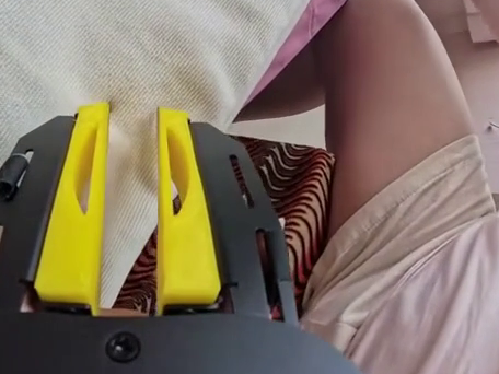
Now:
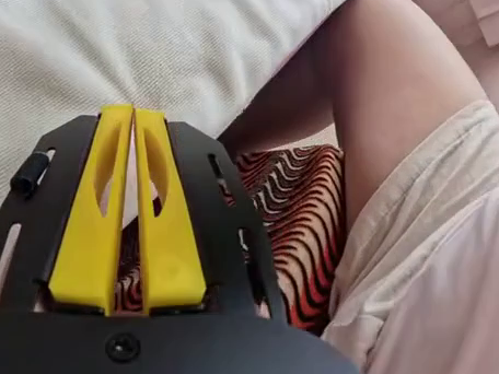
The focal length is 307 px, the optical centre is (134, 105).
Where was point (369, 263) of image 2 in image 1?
[345, 269]
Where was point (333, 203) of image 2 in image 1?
[319, 210]
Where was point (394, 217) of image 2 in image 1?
[375, 233]
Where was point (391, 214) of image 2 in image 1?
[372, 230]
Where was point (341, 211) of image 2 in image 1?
[326, 217]
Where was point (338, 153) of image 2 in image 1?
[330, 160]
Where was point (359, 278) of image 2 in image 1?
[334, 281]
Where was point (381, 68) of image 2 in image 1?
[383, 80]
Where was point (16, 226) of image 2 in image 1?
on the gripper
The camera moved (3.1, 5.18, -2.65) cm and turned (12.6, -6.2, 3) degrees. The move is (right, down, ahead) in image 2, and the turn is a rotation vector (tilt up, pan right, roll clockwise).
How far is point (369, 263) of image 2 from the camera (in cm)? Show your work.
Match in image 1: (345, 269)
Lens distortion: too large to triangulate
Depth ~ 17.7 cm
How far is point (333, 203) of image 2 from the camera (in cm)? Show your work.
Match in image 1: (319, 210)
Lens distortion: too large to triangulate
Depth ~ 22.9 cm
